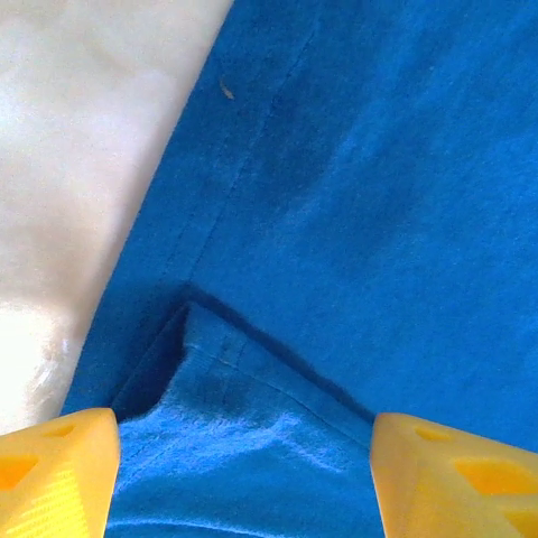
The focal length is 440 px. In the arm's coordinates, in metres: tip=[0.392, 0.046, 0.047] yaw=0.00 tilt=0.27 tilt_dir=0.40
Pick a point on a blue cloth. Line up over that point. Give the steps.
Blue cloth: at (389, 202)
Going straight down, the gripper lands at: (226, 384)
Gap right in the image ~ 0.046 m
Gap up in the image ~ 0.042 m
Image right, in the arm's axes = (cos(yaw), sin(yaw)) = (cos(0.00), sin(0.00)) = (1.000, 0.000)
Image up, in the arm's axes = (-sin(yaw), cos(yaw)) = (0.000, 1.000)
Move = gap right * image right + gap up * image up = 0.046 * (1.000, 0.000) + 0.042 * (0.000, 1.000) = (0.046, 0.042) m
New position = tip + move = (0.392, 0.046) + (0.046, 0.042) = (0.438, 0.088) m
Length of the move = sqrt(0.046**2 + 0.042**2) = 0.062 m
Lined up already (within 0.02 m)? 0.062 >= 0.02, so no
